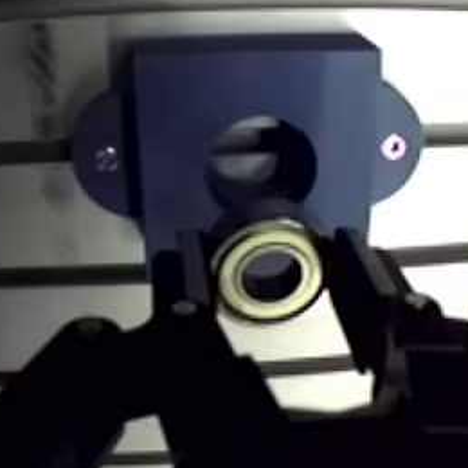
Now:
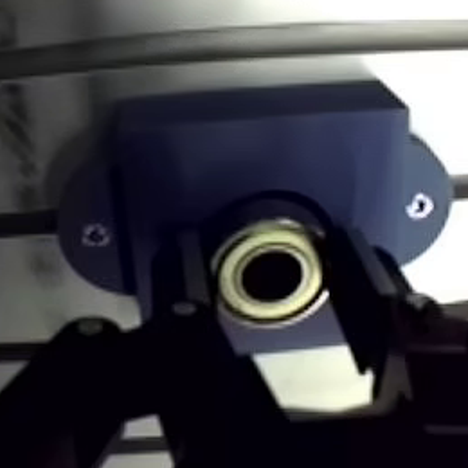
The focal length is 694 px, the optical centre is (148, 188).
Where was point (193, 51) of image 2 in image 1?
[199, 0]
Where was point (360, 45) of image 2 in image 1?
[343, 2]
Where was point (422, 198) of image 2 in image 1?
[396, 140]
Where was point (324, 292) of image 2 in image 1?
moved
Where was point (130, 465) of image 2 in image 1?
hidden
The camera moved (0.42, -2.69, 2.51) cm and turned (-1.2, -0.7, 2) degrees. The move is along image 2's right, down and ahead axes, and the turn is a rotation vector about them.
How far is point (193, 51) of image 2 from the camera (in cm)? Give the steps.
In image 1: (199, 0)
Lens distortion: too large to triangulate
Depth by eye ≈ 19.0 cm
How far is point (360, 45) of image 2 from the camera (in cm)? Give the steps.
In image 1: (343, 2)
Lens distortion: too large to triangulate
Depth by eye ≈ 18.8 cm
